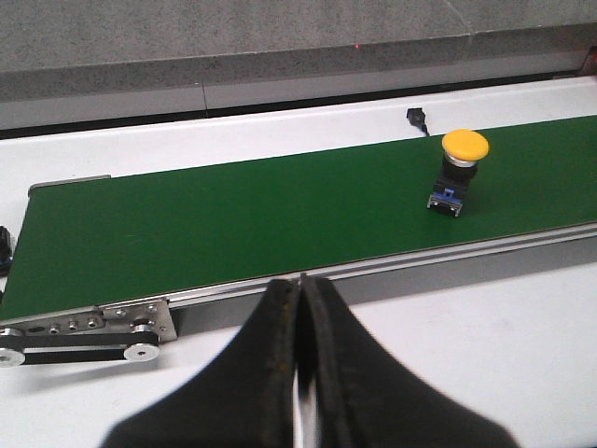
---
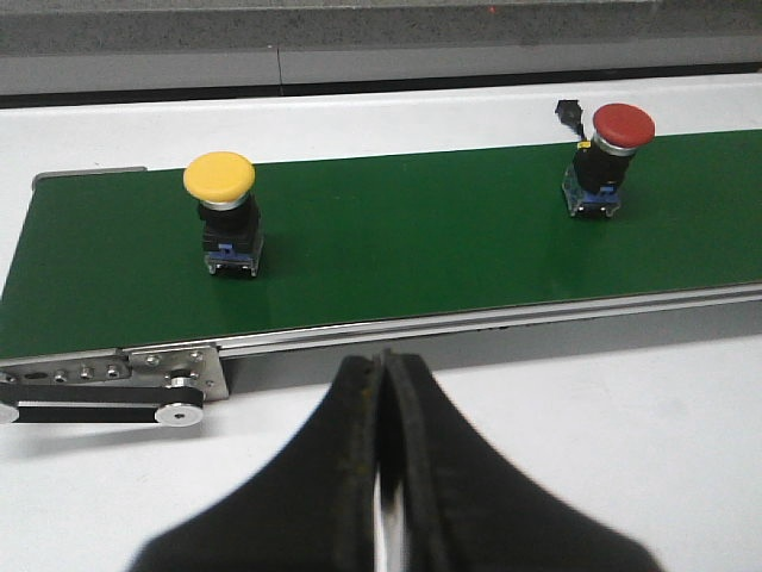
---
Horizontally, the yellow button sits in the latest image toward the left.
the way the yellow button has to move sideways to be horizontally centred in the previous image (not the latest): left.
